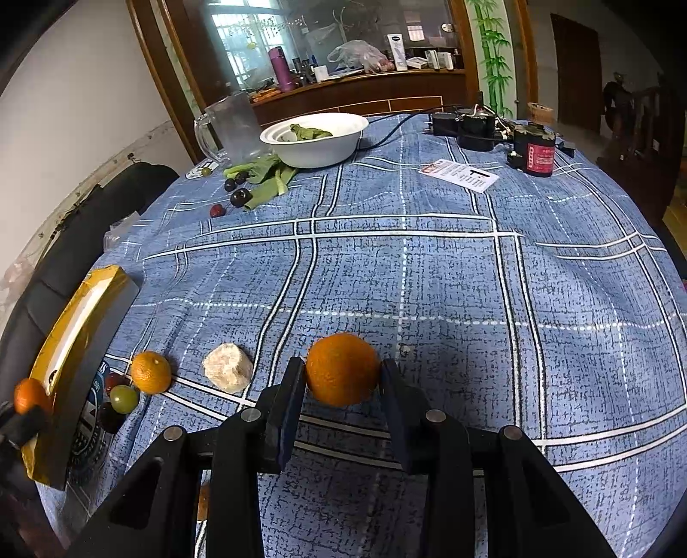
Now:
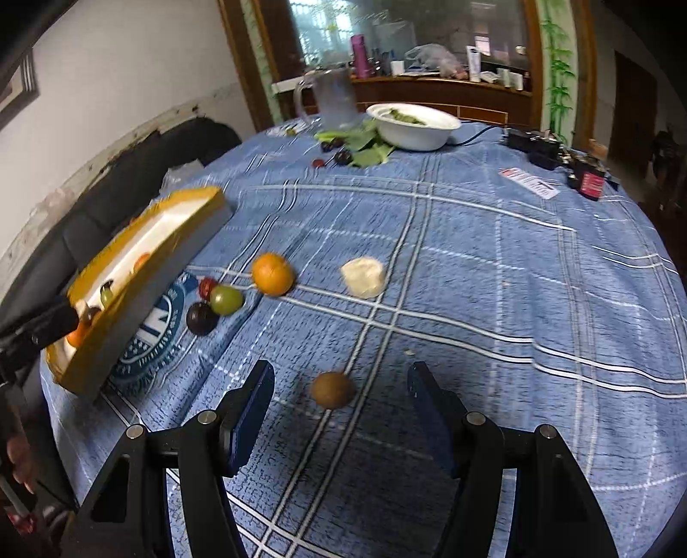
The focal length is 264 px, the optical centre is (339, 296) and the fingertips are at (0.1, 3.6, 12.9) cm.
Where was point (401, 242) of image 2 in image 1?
[276, 309]
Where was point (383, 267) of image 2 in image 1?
[246, 353]
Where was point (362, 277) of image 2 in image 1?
[220, 373]
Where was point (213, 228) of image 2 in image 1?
[121, 310]
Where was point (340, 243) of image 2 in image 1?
[215, 320]
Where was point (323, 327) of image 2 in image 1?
[196, 428]
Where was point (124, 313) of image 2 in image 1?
[61, 412]
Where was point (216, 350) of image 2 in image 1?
[123, 451]
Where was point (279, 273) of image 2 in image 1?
[151, 374]
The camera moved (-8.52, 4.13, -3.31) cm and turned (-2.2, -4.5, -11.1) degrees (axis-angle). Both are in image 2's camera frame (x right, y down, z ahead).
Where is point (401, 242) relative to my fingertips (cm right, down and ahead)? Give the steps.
Match in image 1: (276, 309)
Lens distortion: small
Corrected for the turn = (276, 309) rotated by (2.2, 4.5, 11.1) degrees = (297, 289)
Parallax in x = 297 - 401 = -104 px
Pixels from centre = 297 - 339 = -42 px
Depth = (focal length × move right - pixels from centre × move ahead) / parallax = (264 × (-8.52) - (-42) × (-3.31)) / (-104) = (-2249.28 - 139.02) / (-104) = -2388.3 / (-104) = 23.0 cm
Right of the camera ≈ 5.6 cm
Down from the camera ≈ -4.9 cm
Offset = (right, down, depth) - fingertips = (5.6, -4.9, 23.0) - (0.1, 3.6, 12.9) = (5.5, -8.5, 10.1) cm
Would the fingertips close on that exact spot? no
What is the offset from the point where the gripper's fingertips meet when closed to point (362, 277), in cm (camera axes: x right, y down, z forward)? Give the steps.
Match in image 1: (220, 373)
Lens distortion: too large to triangulate
Depth by eye ≈ 18.6 cm
Right of the camera = (x - centre x) × depth / focal length = (362 - 339) × 18.6 / 264 = 1.6 cm
Down from the camera = (y - centre y) × depth / focal length = (277 - 296) × 18.6 / 264 = -1.3 cm
Offset = (right, down, depth) - fingertips = (1.6, -1.3, 18.6) - (0.1, 3.6, 12.9) = (1.5, -4.9, 5.7) cm
Would the fingertips close on that exact spot? no
